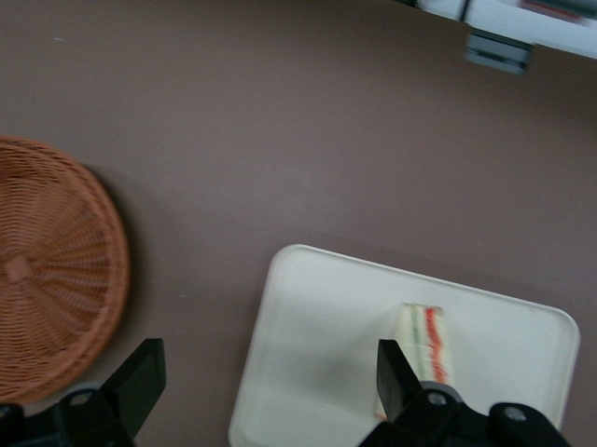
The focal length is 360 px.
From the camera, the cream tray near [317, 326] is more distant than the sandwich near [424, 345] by 13 cm.
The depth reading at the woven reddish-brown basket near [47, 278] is 43 cm.
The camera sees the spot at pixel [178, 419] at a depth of 43 cm.
